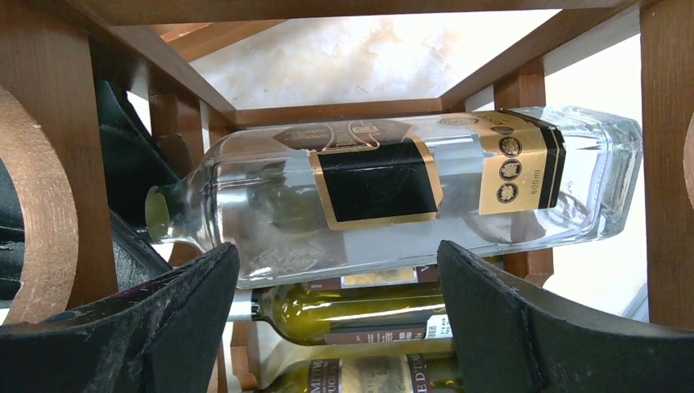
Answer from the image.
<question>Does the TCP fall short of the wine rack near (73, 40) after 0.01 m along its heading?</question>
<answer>Yes</answer>
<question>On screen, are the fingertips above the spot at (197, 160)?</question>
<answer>No</answer>
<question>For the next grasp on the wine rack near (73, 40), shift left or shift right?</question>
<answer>Left</answer>
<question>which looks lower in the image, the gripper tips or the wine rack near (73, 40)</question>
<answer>The gripper tips</answer>
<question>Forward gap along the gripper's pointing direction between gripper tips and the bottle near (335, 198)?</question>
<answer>15 mm</answer>
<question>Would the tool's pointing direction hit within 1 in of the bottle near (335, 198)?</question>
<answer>Yes</answer>
